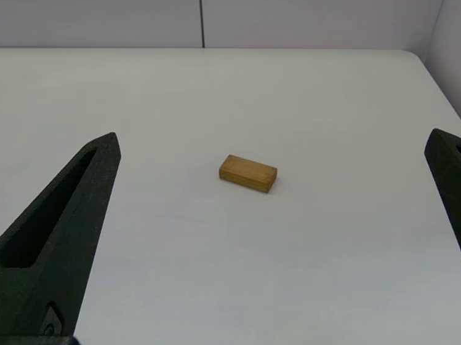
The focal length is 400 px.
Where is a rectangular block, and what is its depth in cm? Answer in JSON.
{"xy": [248, 173], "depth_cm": 43.6}
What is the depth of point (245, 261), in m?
0.363
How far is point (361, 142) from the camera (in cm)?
49.8
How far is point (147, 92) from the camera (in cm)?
60.2
